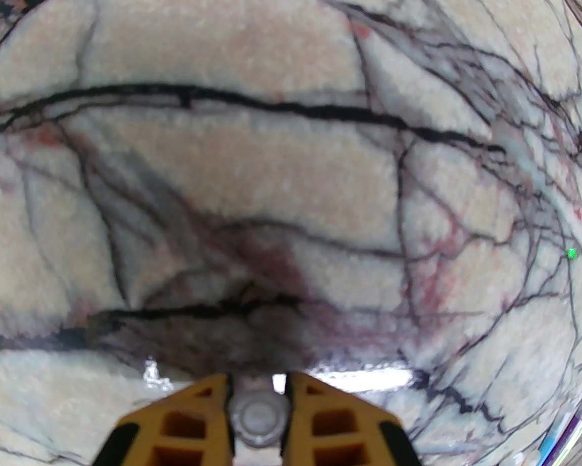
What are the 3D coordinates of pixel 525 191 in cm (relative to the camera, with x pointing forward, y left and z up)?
(10.8, -9.6, 1.5)

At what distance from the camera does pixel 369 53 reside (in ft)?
0.284

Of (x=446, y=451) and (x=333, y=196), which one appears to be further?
(x=446, y=451)

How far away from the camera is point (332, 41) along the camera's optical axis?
84 mm

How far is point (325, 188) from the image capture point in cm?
9.2

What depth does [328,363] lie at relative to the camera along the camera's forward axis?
4.08 inches

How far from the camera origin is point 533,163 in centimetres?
10.7

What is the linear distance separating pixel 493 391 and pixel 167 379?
0.150 meters

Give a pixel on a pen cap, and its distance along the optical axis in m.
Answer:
[259,418], 0.068 m

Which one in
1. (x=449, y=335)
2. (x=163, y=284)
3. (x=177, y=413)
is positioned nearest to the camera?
(x=177, y=413)

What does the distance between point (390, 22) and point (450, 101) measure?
0.032 meters

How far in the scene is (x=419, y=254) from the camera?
102mm

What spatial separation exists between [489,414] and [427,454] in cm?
4.1

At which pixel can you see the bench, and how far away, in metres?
(286, 174), 0.089 metres

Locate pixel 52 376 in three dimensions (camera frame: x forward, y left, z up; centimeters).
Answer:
(8.7, 8.2, -5.3)

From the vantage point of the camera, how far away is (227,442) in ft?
0.199

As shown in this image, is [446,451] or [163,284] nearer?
[163,284]

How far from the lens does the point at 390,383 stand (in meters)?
0.111

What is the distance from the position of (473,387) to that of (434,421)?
0.024 m
